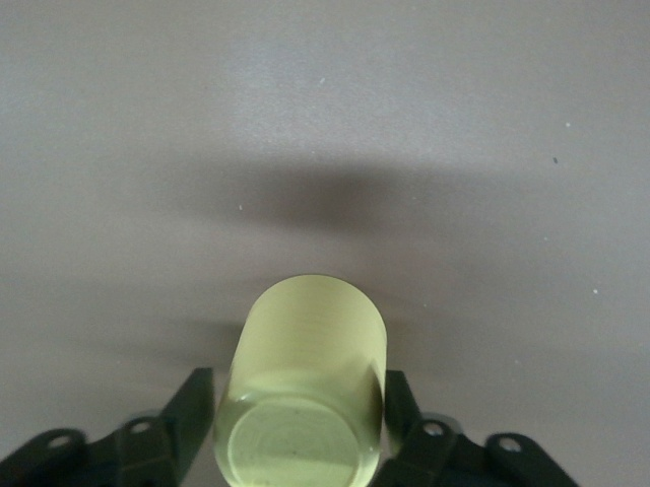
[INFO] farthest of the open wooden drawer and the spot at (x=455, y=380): No open wooden drawer visible
[INFO] yellow cup position in the image: (x=305, y=356)
[INFO] the spot at (x=147, y=323) z-depth: 21.1cm
